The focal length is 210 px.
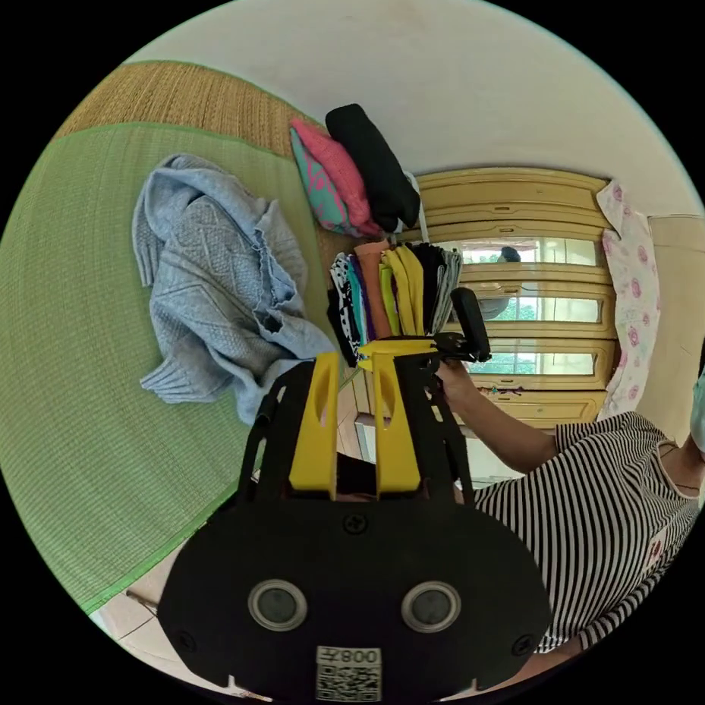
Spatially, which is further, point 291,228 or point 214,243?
point 291,228

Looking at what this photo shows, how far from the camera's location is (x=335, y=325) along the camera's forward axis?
25.06 inches

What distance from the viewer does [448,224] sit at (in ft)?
3.475

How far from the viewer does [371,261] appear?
0.539 meters

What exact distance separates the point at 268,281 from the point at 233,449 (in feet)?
0.968

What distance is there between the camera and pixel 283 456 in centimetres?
6.8

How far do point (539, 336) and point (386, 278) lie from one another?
1.316 meters

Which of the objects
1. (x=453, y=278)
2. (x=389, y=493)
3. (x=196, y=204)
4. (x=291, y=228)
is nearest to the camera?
(x=389, y=493)

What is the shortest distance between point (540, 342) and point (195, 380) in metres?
1.751

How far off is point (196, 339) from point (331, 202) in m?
0.474

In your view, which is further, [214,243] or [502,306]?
[502,306]

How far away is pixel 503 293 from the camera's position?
1113 millimetres

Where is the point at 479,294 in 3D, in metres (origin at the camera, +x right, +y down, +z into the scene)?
(0.801, -0.373, 1.187)

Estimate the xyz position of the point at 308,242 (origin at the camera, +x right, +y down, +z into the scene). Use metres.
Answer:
(-0.117, -0.293, 0.519)

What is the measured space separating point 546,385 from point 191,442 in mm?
1987

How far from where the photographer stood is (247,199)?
0.232m

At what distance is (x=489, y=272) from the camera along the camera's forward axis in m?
1.106

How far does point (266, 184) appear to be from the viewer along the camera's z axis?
0.375 m

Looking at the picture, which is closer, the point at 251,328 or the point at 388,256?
the point at 251,328

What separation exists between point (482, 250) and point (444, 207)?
0.351 meters

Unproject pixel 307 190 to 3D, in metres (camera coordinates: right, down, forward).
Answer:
(-0.123, -0.446, 0.481)

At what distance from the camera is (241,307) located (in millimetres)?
282

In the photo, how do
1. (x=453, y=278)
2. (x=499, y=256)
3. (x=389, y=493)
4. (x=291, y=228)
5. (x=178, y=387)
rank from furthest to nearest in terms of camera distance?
(x=499, y=256)
(x=453, y=278)
(x=291, y=228)
(x=178, y=387)
(x=389, y=493)
